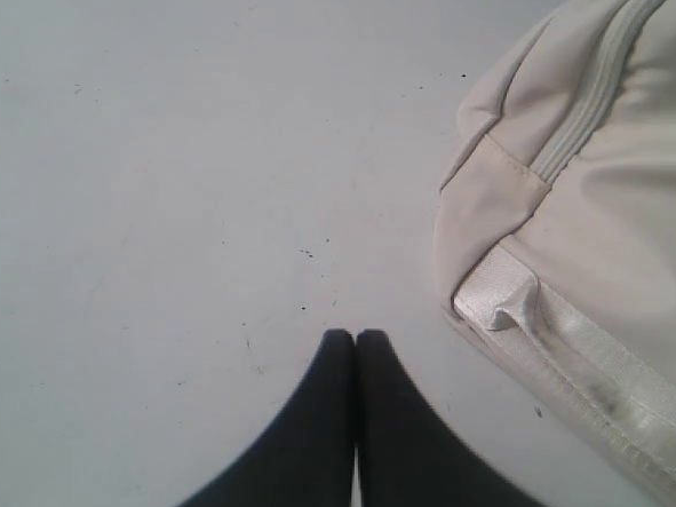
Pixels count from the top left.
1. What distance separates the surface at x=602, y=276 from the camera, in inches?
Estimated at 9.1 inches.
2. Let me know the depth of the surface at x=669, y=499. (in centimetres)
I'd say 22.0 centimetres.
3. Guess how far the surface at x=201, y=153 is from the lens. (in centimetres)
Maybe 37.4 centimetres.
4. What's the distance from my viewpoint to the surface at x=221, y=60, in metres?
Estimated at 0.470 metres.
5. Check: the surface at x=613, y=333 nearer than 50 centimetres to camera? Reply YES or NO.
YES
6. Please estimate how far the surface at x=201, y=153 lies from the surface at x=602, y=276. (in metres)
Roughly 0.256 metres in a straight line.
